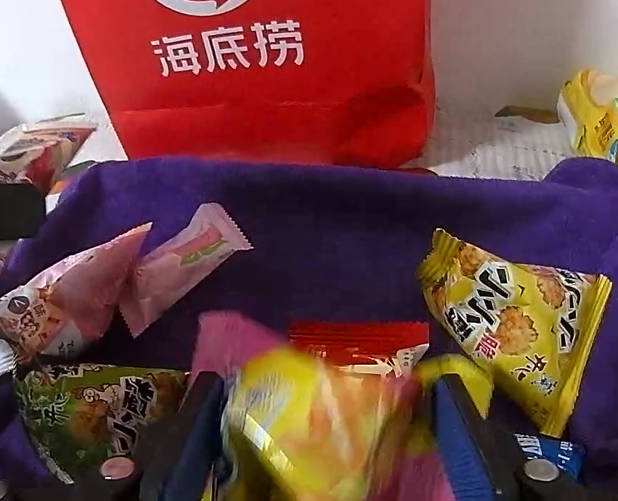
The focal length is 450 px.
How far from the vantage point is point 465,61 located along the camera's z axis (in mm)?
316

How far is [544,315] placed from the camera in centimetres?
13.8

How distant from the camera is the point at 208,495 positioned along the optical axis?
0.10 metres

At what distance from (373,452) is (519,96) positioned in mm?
326

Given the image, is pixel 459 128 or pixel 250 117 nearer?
pixel 250 117

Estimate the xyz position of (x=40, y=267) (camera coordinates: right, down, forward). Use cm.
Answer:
(-15.4, 0.9, 22.2)

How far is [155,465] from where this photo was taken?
0.244 feet

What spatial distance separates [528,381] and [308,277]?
11.3cm

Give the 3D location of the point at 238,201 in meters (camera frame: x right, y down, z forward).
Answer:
(-0.039, -0.027, 0.243)

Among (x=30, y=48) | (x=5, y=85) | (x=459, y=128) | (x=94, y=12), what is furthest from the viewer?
(x=5, y=85)

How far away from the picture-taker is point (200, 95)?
26.3 cm

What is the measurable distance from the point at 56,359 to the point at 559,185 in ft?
0.79

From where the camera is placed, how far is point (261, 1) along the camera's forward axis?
20.8cm

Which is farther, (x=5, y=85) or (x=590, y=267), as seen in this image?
(x=5, y=85)

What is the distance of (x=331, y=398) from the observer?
100 mm

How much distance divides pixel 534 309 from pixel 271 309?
0.12 metres

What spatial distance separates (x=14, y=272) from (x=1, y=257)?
10.2 cm

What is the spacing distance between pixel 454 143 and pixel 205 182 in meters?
0.17

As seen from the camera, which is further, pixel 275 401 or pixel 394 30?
pixel 394 30

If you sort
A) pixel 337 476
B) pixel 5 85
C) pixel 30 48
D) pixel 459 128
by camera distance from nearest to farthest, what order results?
1. pixel 337 476
2. pixel 459 128
3. pixel 30 48
4. pixel 5 85

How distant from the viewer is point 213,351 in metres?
0.13

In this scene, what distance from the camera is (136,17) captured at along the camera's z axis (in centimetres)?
22.8

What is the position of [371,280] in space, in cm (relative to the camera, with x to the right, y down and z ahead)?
(3.0, 1.4, 21.0)
